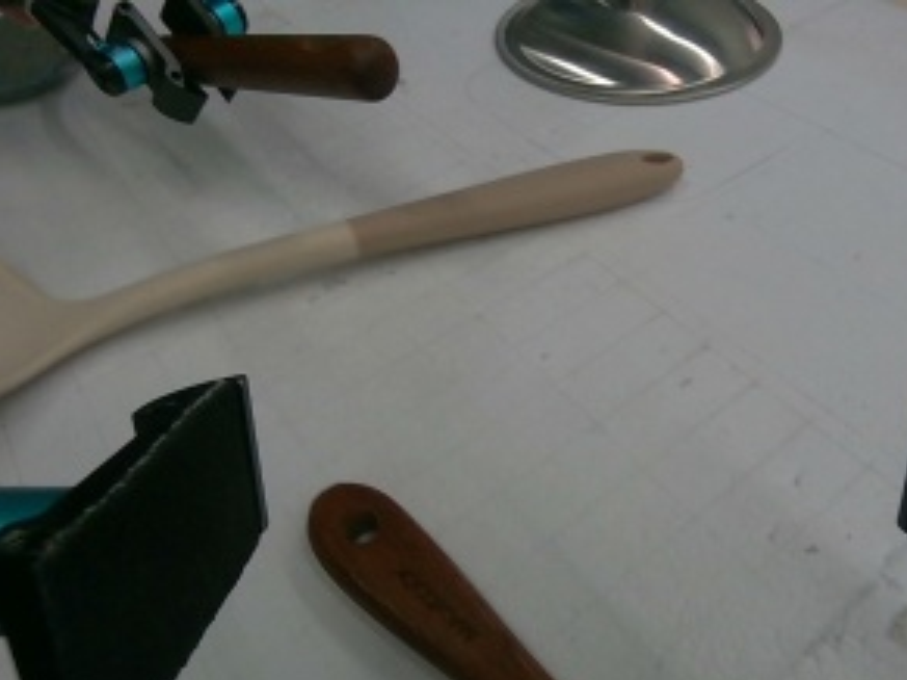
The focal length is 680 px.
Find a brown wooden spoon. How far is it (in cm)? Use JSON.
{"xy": [384, 563], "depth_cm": 16.0}
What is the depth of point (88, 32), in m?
0.240
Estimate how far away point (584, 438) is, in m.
0.195
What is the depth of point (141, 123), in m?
0.324
